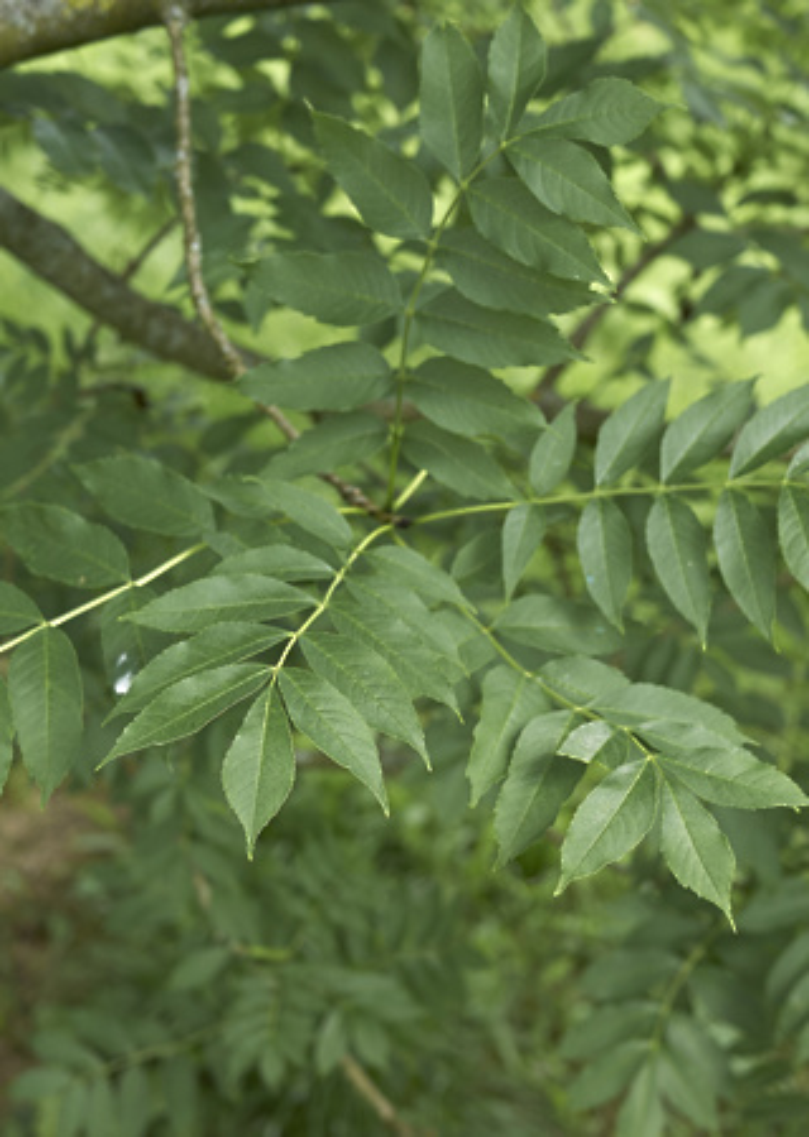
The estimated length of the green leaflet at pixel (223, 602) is 8cm.
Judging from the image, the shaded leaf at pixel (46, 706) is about 7cm long.
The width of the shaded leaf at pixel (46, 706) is 3cm.
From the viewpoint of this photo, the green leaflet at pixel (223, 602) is 74cm away.
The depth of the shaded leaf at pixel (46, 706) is 74cm.
